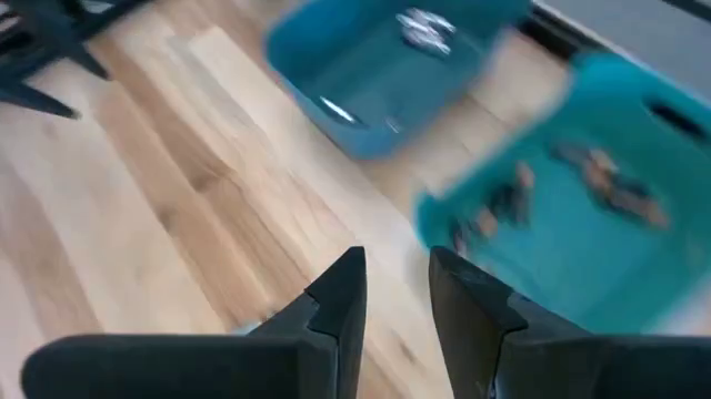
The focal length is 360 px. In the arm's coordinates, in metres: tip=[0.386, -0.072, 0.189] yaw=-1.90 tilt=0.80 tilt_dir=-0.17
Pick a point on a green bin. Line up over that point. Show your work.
Green bin: at (601, 200)
Going straight down, the gripper lands at: (412, 329)
Error right in the image: about 0.159 m
Error up in the image: about 0.098 m
Image right, in the arm's axes = (cos(yaw), sin(yaw)) = (cos(-1.90), sin(-1.90)) = (-0.323, -0.946)
Image up, in the arm's axes = (-sin(yaw), cos(yaw)) = (0.946, -0.323)
Move = error right * image right + error up * image up = 0.159 * (-0.323, -0.946) + 0.098 * (0.946, -0.323) = (0.041, -0.182) m
Goal = tip + move = (0.386, -0.072) + (0.041, -0.182) = (0.427, -0.254) m
Length of the move = sqrt(0.041^2 + (-0.182)^2) = 0.187 m
Lined up already (within 0.02 m)? 0.187 >= 0.02, so no
